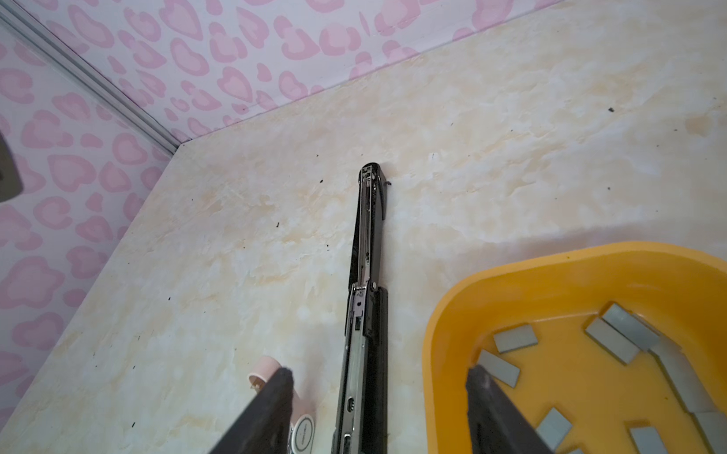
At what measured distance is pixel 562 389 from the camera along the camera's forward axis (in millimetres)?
189

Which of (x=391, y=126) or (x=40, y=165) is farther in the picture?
(x=40, y=165)

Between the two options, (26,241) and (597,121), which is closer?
(597,121)

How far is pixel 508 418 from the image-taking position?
7.0cm

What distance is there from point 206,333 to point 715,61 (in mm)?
578

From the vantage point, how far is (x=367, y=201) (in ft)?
1.041

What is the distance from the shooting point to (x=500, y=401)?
76 millimetres

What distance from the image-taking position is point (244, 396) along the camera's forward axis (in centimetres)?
30.4

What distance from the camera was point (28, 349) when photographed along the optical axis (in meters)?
0.565

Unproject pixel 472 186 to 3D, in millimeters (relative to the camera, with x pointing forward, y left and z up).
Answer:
(297, -112, 40)

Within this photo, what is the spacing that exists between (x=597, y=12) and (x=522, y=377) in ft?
1.321

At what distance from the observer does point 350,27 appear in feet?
1.588

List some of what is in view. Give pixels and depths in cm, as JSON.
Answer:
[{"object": "staples", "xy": [612, 341], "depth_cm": 18.3}, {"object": "yellow tray", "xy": [551, 278], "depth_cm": 18.1}, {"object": "small white stapler", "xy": [301, 434], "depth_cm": 24.4}]

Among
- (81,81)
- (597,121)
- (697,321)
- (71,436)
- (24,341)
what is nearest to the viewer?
(697,321)

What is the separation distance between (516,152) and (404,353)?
21.3 cm

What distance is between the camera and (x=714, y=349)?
0.518ft

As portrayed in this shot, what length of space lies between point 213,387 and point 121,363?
0.623ft

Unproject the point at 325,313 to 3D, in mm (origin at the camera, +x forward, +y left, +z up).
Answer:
(306, 37, -81)
